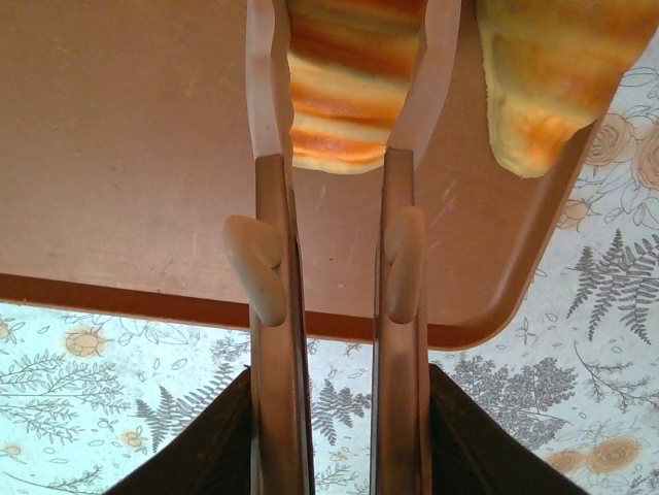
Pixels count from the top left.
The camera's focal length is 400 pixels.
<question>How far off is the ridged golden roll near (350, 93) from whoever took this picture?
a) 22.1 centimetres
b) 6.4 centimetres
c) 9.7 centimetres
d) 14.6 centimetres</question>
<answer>d)</answer>
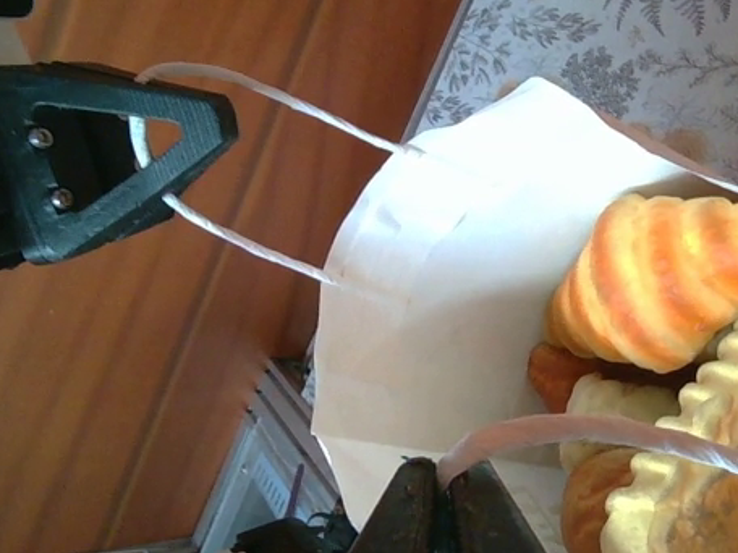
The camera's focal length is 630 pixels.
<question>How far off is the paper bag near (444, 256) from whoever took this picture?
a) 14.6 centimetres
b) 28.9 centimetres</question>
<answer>b)</answer>
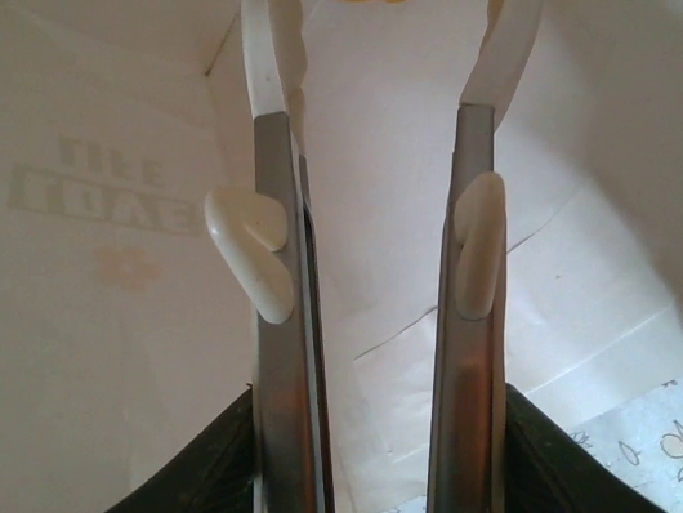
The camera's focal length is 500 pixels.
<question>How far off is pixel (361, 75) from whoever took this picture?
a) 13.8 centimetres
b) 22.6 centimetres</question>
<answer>b)</answer>
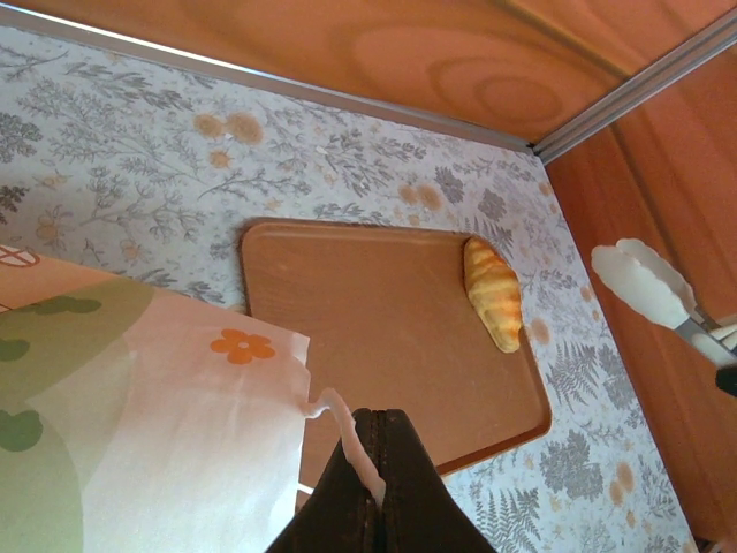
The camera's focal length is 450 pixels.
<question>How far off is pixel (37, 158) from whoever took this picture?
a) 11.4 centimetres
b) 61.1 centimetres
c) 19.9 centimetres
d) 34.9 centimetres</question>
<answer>d)</answer>
